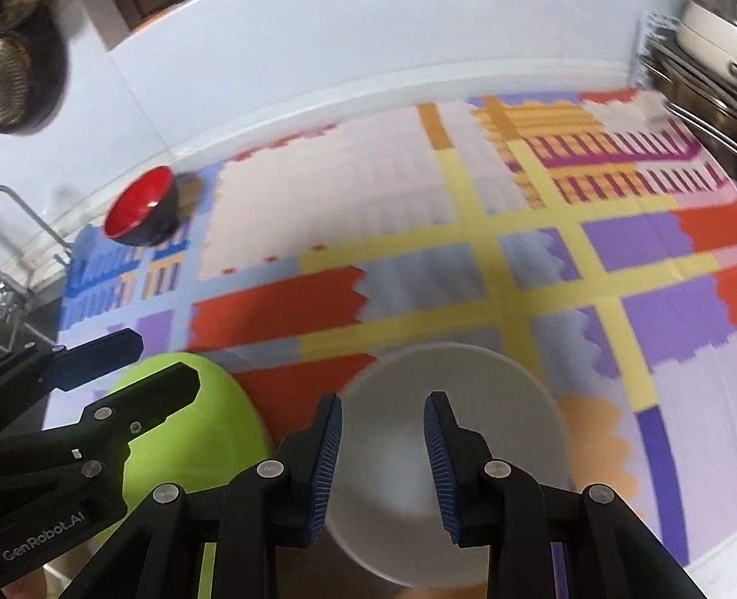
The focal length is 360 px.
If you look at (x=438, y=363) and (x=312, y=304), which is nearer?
(x=438, y=363)

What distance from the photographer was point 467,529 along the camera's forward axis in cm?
6.3

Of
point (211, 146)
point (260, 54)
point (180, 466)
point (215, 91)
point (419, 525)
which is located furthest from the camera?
point (211, 146)

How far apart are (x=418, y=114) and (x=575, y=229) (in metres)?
0.24

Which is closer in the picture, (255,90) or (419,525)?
(419,525)

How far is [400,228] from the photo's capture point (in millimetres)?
316

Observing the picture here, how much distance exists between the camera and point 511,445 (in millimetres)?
162

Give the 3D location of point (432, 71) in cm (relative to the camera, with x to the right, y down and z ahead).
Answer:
(7.9, -29.0, 37.8)

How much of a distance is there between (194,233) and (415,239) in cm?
26.3

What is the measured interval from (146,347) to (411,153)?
0.35m

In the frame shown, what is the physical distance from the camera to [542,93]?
1.251 ft

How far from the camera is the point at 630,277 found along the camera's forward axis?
241mm

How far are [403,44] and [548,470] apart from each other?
17.54 inches

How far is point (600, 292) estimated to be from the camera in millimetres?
242

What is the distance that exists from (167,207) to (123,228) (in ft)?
0.30

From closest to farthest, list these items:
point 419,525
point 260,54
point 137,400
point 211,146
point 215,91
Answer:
point 137,400 → point 419,525 → point 260,54 → point 215,91 → point 211,146

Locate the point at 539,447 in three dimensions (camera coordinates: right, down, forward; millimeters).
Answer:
(84, 73, 149)

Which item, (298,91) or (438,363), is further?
(298,91)

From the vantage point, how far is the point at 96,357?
142mm

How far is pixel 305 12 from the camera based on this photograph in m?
0.30

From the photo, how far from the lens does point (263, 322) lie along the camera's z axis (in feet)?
0.97

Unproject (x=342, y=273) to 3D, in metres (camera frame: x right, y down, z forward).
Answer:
(-0.023, -0.022, 0.305)

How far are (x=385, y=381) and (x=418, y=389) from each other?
19 mm
